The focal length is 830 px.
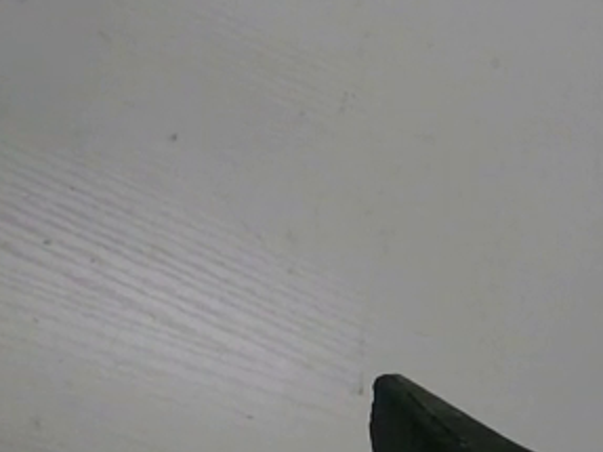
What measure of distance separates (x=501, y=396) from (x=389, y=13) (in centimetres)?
16.9

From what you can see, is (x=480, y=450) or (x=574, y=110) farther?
(x=574, y=110)

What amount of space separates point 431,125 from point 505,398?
120 millimetres

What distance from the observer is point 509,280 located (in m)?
0.37

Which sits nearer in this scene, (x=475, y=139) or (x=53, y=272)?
(x=53, y=272)

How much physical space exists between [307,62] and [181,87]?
56mm

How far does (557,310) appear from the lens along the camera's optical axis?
38.0cm

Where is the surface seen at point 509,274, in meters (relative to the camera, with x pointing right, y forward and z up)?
(0.088, 0.373, -0.022)

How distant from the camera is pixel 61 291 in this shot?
0.956 feet

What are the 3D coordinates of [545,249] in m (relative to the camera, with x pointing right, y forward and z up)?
(0.105, 0.383, -0.011)

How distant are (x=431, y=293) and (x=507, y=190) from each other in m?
0.06

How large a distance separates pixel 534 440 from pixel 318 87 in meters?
0.17

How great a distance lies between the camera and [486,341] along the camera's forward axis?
14.25 inches

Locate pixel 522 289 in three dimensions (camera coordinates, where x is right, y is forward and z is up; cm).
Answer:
(9.3, 37.4, -2.8)

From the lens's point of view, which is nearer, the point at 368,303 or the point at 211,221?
the point at 211,221

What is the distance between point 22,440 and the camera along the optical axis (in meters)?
0.28

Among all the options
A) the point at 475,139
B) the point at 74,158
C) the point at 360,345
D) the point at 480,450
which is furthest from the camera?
the point at 475,139

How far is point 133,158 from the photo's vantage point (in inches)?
12.26

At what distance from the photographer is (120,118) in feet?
1.02

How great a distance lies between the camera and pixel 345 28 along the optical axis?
360 mm

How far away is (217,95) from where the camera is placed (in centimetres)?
33.1

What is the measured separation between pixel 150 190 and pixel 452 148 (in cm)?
13.6

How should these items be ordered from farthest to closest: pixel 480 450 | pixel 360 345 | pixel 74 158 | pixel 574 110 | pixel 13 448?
pixel 574 110 > pixel 360 345 > pixel 74 158 > pixel 13 448 > pixel 480 450
